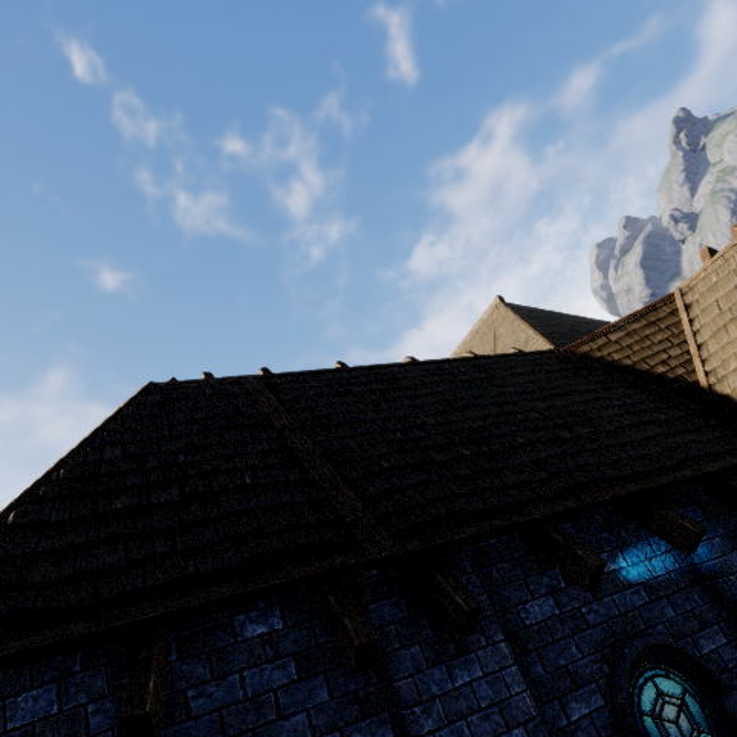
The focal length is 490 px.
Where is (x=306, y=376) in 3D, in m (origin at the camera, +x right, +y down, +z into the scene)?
(-0.92, 0.15, 6.97)

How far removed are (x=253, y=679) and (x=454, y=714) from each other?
4.90ft

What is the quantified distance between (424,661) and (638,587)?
2.67 m

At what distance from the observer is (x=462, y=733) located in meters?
3.37

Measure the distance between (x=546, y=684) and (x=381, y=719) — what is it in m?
1.53

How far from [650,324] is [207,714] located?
8.99 meters

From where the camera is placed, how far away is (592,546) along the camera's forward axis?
5111 mm

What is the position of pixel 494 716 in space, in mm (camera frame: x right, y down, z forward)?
(925, 2601, 3524)

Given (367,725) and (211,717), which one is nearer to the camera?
(211,717)

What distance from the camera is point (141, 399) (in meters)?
5.66

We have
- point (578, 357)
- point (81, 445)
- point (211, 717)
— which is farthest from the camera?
point (578, 357)

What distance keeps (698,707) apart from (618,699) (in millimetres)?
959

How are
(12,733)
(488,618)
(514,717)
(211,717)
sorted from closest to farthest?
1. (12,733)
2. (211,717)
3. (514,717)
4. (488,618)

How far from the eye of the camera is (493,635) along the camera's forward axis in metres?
3.91

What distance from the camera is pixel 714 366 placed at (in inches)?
305

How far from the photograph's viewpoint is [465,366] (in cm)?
825

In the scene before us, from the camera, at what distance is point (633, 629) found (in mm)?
4683

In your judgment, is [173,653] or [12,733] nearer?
[12,733]

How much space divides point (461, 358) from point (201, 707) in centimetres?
649

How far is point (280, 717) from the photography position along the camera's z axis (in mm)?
3177

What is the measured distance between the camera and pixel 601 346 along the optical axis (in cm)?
927

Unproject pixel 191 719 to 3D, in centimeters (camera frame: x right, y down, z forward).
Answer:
(-119, 236, 298)
